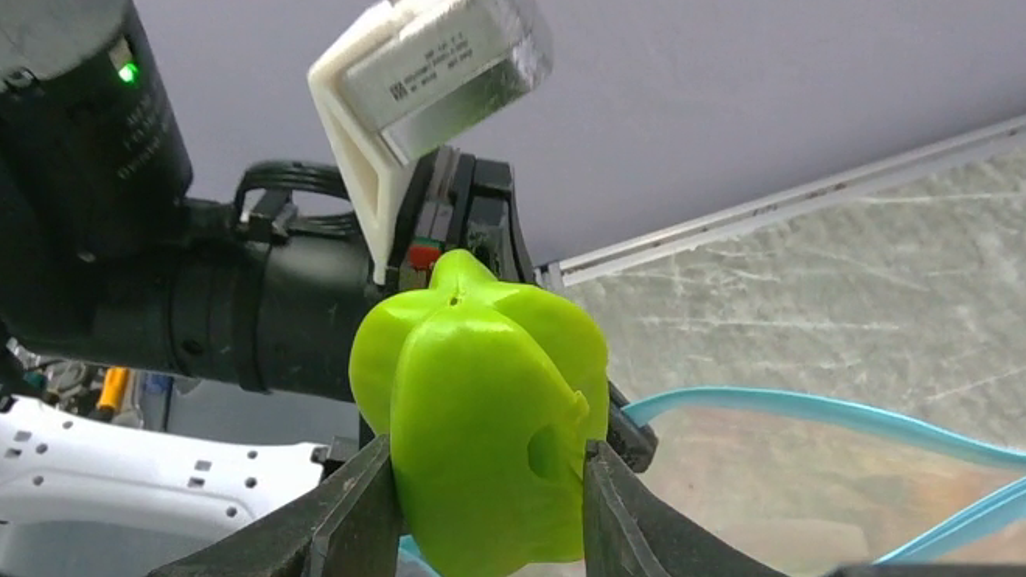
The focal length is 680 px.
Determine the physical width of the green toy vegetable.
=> 0.046 meters.
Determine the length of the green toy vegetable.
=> 0.066 meters.
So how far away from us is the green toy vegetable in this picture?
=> 0.116 meters.
